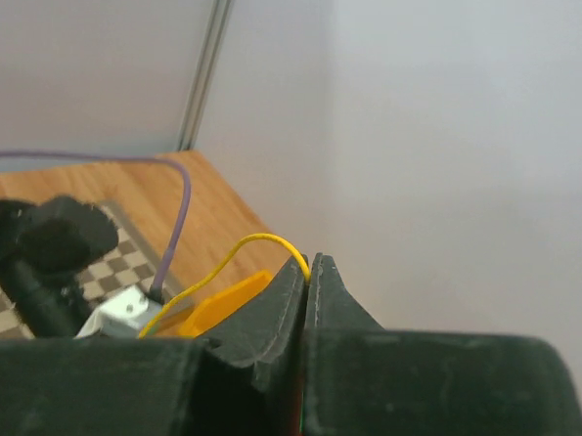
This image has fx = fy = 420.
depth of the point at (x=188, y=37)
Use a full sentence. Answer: As far as I can tell, the point at (x=188, y=37) is 37 inches from the camera.
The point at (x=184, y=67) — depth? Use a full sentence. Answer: Seen from the camera, the point at (x=184, y=67) lies at a depth of 38 inches.
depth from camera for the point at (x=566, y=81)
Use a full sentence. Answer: In camera coordinates, the point at (x=566, y=81) has a depth of 20 inches.
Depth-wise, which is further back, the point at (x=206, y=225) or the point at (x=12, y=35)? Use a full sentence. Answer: Between the point at (x=206, y=225) and the point at (x=12, y=35), the one lying at greater depth is the point at (x=206, y=225).
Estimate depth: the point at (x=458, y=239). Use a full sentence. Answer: Seen from the camera, the point at (x=458, y=239) lies at a depth of 26 inches.
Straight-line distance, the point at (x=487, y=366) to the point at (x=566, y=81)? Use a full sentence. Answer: The point at (x=566, y=81) lies at a distance from the point at (x=487, y=366) of about 24 inches.
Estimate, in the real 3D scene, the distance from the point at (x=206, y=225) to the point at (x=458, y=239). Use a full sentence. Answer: In the real scene, the point at (x=206, y=225) and the point at (x=458, y=239) are separated by 20 inches, point to point.
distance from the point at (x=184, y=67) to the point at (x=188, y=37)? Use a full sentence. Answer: Measured in 3D, the distance from the point at (x=184, y=67) to the point at (x=188, y=37) is 3 inches.
